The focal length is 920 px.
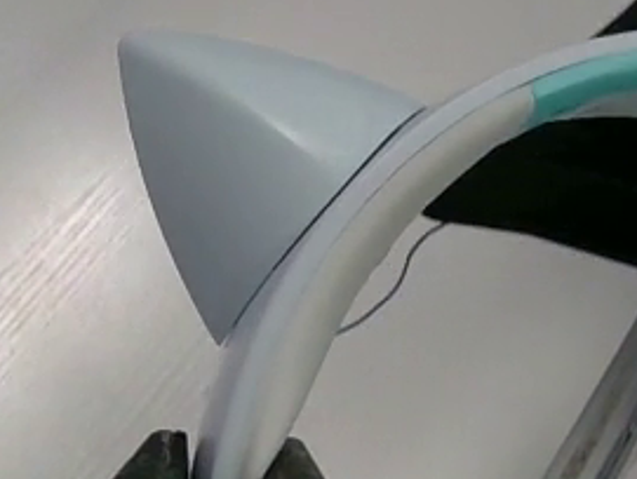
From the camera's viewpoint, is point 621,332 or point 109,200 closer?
point 109,200

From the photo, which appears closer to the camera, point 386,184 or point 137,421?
point 386,184

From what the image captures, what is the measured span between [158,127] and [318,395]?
33.3 cm

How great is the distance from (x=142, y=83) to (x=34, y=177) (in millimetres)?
346

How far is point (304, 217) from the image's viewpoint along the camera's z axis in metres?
0.135

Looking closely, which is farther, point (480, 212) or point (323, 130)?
point (480, 212)

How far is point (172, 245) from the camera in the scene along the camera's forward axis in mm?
149

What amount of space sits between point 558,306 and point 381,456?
0.464ft

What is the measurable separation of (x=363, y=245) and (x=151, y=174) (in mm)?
41

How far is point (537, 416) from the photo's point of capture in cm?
49.6

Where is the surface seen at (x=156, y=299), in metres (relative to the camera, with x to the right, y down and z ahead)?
(-0.083, 0.031, 0.465)

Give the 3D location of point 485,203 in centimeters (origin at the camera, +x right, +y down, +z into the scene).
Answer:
(4.4, -0.9, 25.1)

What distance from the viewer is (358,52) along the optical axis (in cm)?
56.4

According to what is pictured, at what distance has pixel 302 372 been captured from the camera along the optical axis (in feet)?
0.415

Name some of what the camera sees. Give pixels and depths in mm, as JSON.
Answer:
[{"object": "thin white headband", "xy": [316, 304], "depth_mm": 127}]

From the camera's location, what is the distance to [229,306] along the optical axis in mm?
143

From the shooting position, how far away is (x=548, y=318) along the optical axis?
0.523 m

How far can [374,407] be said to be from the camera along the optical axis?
472 mm
